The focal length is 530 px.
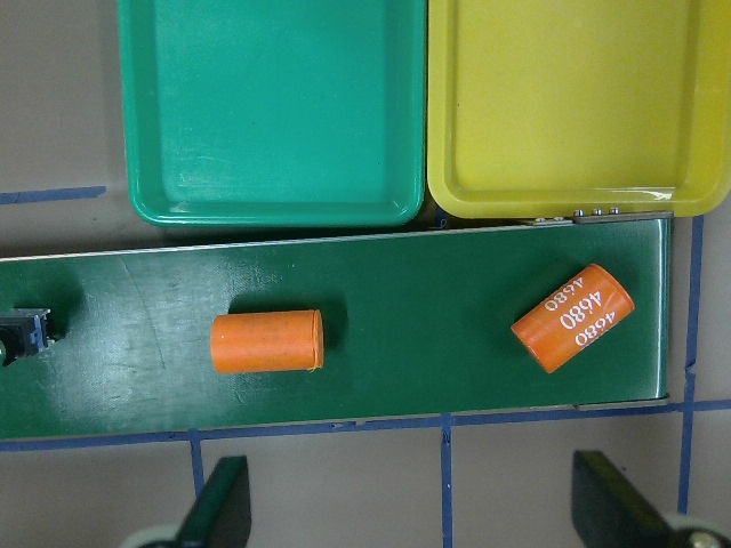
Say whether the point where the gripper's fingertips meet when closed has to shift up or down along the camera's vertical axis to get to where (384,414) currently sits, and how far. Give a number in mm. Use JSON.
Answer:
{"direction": "down", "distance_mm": 59}

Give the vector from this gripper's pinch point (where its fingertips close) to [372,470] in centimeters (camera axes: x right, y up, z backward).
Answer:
(-0.7, -13.5, -35.9)

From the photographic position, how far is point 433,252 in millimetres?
419

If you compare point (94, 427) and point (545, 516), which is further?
point (545, 516)

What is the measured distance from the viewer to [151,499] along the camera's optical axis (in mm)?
523

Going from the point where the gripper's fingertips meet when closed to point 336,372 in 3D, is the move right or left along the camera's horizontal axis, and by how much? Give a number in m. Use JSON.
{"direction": "left", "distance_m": 0.038}

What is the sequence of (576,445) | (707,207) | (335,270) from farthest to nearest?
(576,445) > (707,207) > (335,270)

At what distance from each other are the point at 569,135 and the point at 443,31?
5.66 inches

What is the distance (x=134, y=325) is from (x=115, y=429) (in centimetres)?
9.1

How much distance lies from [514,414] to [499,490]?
0.080m

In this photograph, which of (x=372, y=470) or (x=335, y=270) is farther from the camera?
(x=372, y=470)

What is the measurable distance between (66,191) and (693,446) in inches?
25.22

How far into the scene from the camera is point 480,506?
52.6 cm

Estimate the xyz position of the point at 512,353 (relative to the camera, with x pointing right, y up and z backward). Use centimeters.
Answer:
(11.7, -6.5, -43.2)

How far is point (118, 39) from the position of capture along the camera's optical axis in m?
0.456

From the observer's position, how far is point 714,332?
19.76 inches

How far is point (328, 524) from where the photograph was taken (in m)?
0.528

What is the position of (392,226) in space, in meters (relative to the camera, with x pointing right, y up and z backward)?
(0.021, 0.041, -0.460)

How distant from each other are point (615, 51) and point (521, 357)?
27.7 centimetres

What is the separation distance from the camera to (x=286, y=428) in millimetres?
511

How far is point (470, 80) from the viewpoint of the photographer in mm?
461

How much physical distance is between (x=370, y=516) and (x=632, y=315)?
31.1cm

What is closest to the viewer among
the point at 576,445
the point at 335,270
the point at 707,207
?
the point at 335,270

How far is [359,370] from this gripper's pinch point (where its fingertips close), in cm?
27.6

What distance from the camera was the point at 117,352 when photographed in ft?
1.413

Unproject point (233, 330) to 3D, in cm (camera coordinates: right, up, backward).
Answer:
(-10.2, -4.3, -40.3)

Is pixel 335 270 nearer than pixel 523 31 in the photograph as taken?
Yes
